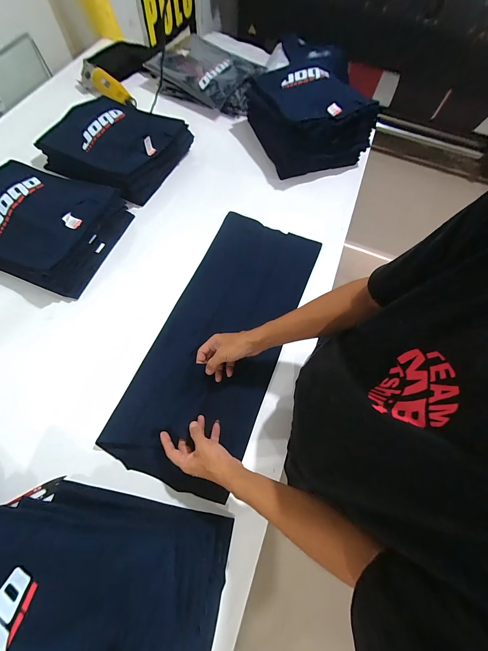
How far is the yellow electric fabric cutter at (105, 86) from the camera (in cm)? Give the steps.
Edges: (81, 71), (136, 105)
True size across the line of sight ≈ 22.9 cm
Size in the image = √((136 − 81)² + (105 − 71)²) = 65 px
Focal length ≈ 270 px
Depth = focal length × true size ÷ size in the image = 270 × 22.9 ÷ 65 = 95.1 cm
